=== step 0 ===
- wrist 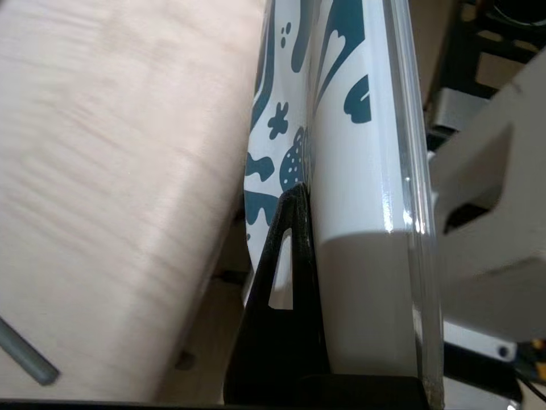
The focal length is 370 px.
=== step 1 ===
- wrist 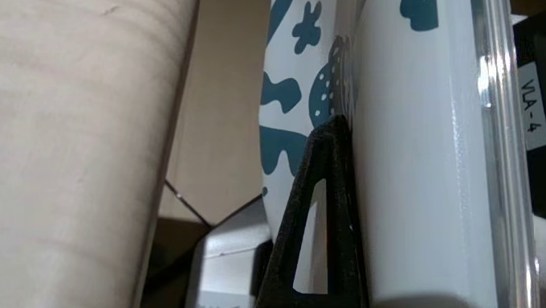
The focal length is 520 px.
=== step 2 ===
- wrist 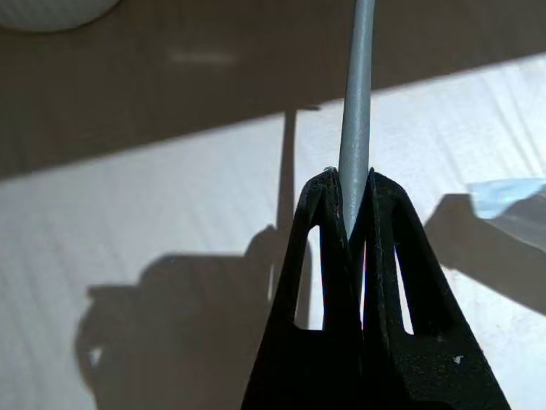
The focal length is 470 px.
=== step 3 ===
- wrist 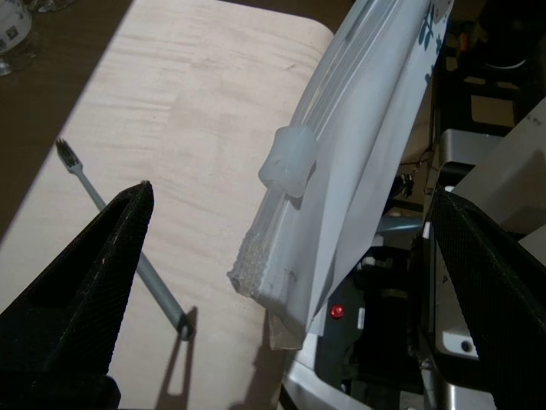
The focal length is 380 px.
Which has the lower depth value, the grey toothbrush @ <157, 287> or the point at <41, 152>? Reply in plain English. The grey toothbrush @ <157, 287>, by the look of it.
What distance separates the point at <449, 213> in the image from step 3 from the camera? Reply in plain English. I'd estimate 11.2 centimeters.
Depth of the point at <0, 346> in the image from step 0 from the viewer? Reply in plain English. The camera is 21.1 centimeters from the point at <0, 346> in the image from step 0.
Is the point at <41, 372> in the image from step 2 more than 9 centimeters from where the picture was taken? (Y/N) Y
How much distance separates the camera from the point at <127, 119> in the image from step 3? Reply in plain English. Somewhere near 31.4 centimeters.
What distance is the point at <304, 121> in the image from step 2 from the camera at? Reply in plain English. I'd say 22.9 centimeters.
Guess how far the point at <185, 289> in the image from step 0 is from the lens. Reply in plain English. Estimated at 23.9 centimeters.
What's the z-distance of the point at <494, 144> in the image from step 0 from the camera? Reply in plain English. 25.7 centimeters.
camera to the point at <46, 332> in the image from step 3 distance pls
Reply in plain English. I'd estimate 6.7 centimeters.
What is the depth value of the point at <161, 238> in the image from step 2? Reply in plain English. Estimated at 21.1 centimeters.
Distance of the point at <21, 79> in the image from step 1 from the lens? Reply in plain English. Approximately 29.1 centimeters.
